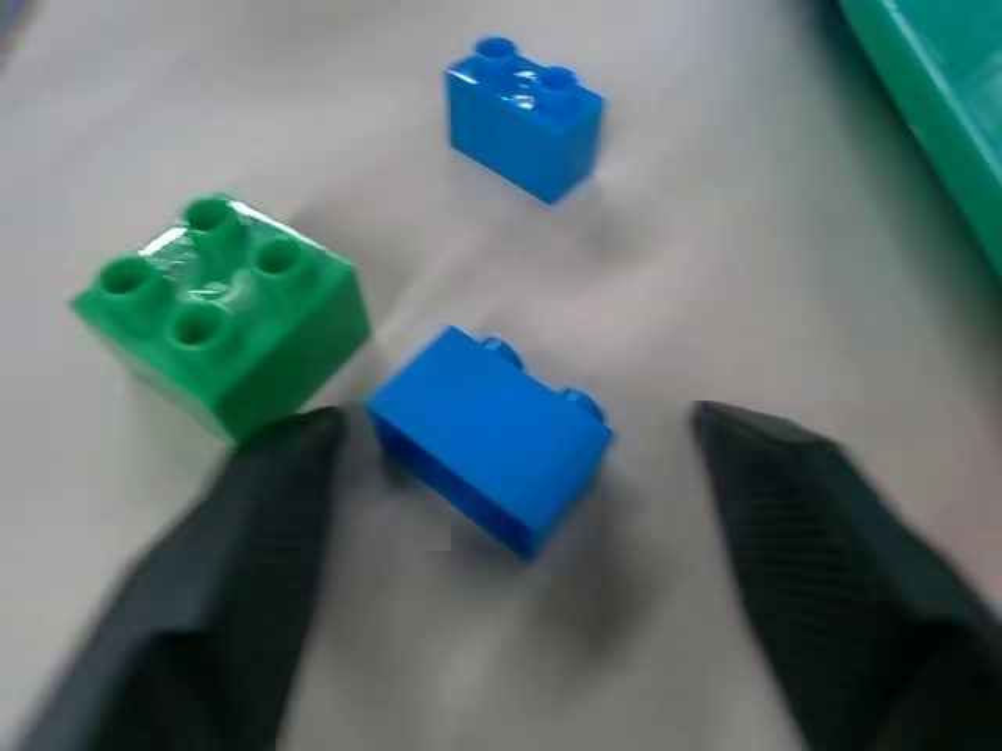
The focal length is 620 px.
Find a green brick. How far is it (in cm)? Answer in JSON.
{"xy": [219, 330], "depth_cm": 9.2}
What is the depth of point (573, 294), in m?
0.12
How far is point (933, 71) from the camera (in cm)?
11.8
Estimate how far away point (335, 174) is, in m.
0.14
